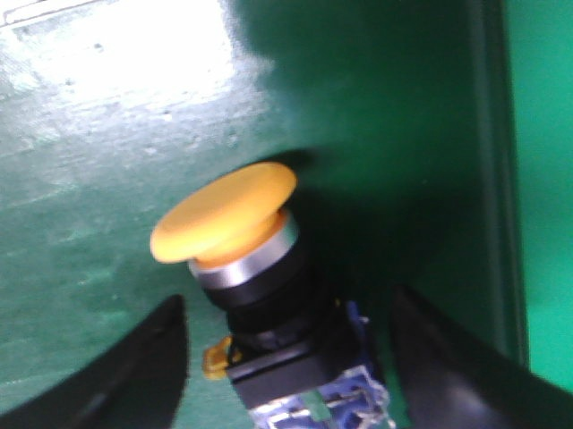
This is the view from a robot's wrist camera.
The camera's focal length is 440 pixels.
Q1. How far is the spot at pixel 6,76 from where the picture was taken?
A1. approx. 10.8 centimeters

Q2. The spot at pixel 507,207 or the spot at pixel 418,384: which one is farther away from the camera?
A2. the spot at pixel 507,207

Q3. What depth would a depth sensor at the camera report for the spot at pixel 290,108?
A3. approx. 11.3 centimeters

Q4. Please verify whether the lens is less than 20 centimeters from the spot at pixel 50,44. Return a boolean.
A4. true

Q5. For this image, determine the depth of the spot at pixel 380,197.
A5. approx. 12.2 centimeters

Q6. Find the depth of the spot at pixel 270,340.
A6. approx. 10.8 centimeters

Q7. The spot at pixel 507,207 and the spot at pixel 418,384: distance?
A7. approx. 5.8 centimeters

